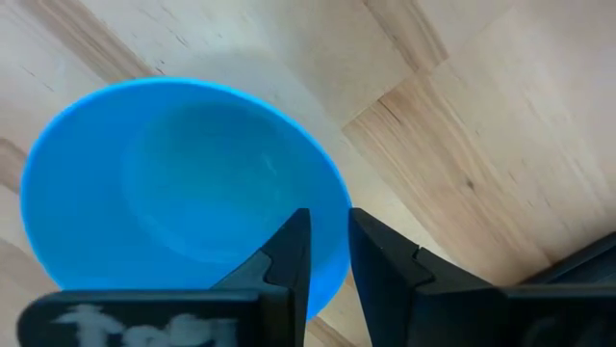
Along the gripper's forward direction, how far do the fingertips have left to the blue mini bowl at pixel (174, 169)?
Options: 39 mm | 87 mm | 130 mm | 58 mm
39 mm
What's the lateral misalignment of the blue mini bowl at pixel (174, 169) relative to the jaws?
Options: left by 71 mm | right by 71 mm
left by 71 mm
